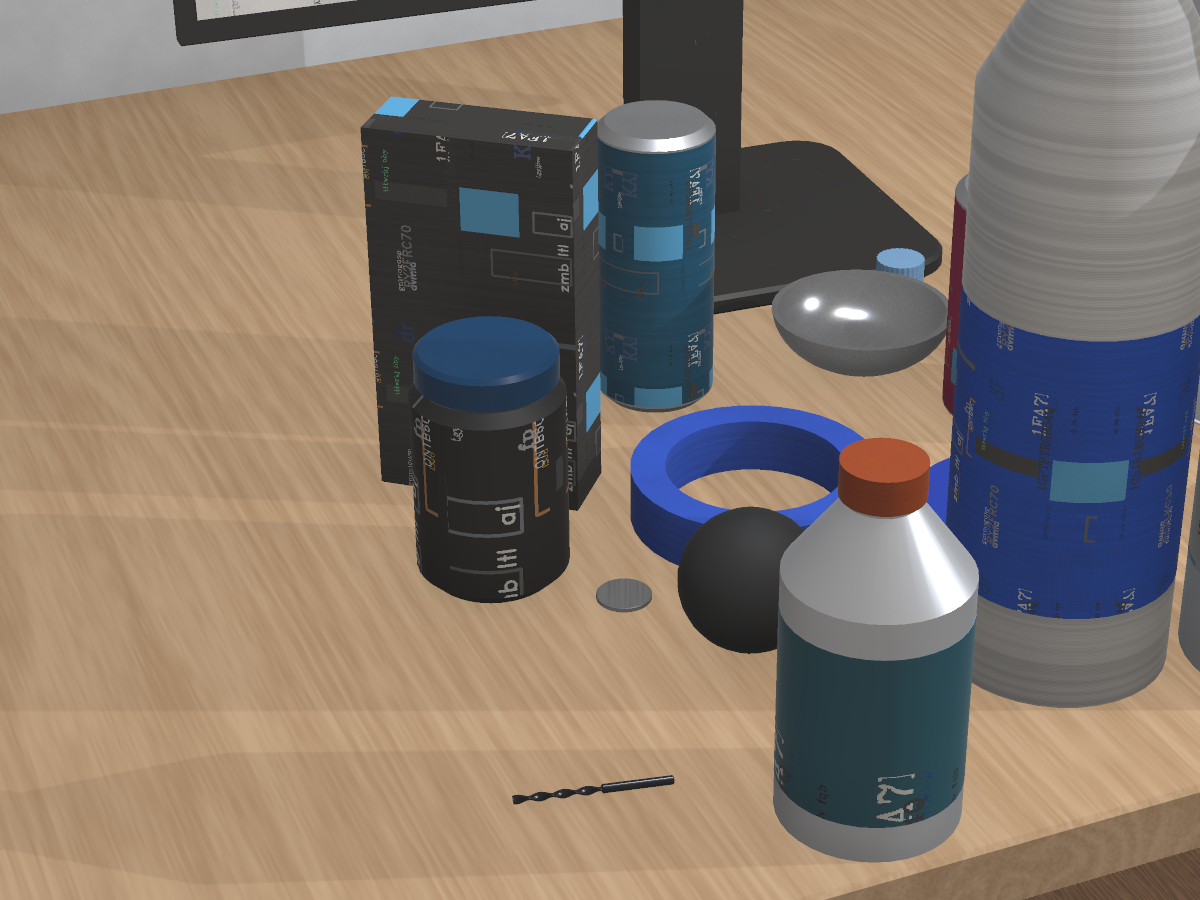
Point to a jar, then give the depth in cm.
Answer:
(489, 459), 100.0 cm

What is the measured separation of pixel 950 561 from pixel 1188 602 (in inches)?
6.94

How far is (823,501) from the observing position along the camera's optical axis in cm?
106.0

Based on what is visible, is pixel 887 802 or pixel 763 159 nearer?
pixel 887 802

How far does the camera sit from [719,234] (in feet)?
4.330

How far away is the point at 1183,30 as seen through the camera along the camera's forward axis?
86.5 centimetres

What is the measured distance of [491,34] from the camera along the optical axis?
159.6cm

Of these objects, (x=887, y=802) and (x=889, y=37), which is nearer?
(x=887, y=802)

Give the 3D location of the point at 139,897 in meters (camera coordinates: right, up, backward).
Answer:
(-0.157, -0.153, -0.882)

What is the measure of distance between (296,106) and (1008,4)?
465mm

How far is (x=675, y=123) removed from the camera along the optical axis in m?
1.126

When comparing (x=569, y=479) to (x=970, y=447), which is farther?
(x=569, y=479)

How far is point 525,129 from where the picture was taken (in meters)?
1.037

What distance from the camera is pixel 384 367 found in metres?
1.095

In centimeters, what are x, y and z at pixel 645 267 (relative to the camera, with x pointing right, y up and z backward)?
(2.0, 8.0, -113.7)

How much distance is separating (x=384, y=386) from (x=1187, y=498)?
347 millimetres

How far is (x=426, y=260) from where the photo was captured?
3.488 ft

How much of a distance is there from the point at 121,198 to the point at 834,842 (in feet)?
2.166
